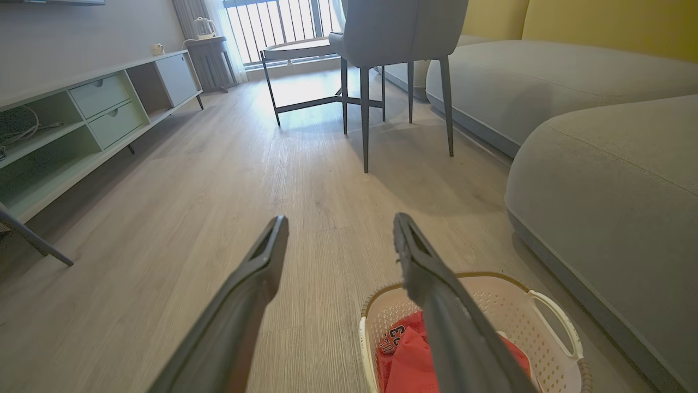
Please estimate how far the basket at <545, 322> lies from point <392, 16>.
904 millimeters

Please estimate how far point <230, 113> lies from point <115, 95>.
871 millimeters

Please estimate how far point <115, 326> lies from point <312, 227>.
575 millimeters

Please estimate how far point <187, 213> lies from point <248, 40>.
3140 millimeters

